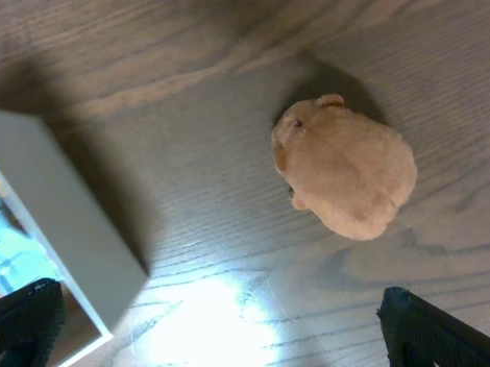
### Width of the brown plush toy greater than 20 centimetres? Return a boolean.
false

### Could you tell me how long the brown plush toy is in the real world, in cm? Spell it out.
eleven centimetres

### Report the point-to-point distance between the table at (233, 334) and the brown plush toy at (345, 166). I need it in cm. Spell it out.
nineteen centimetres

